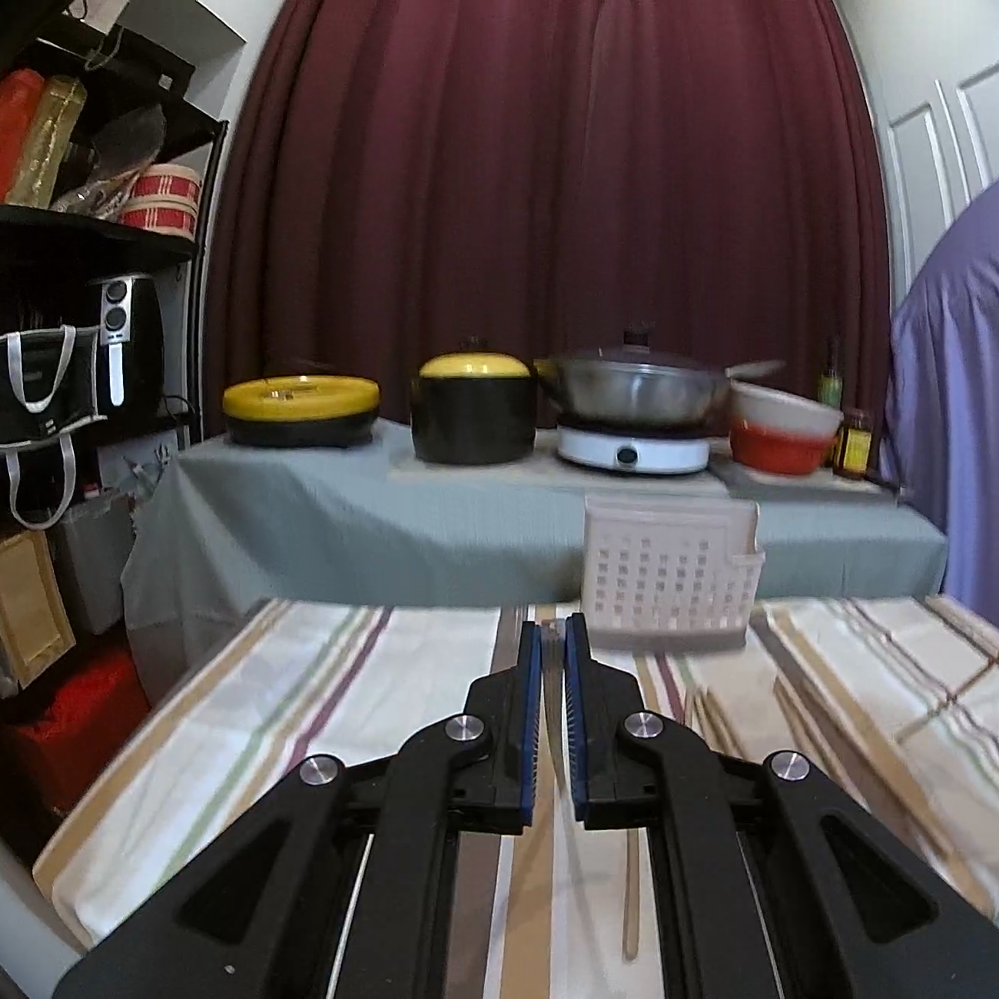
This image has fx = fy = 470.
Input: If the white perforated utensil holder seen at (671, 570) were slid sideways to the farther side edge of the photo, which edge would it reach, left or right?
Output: left
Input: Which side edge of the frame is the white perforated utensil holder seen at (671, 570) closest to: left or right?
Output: right
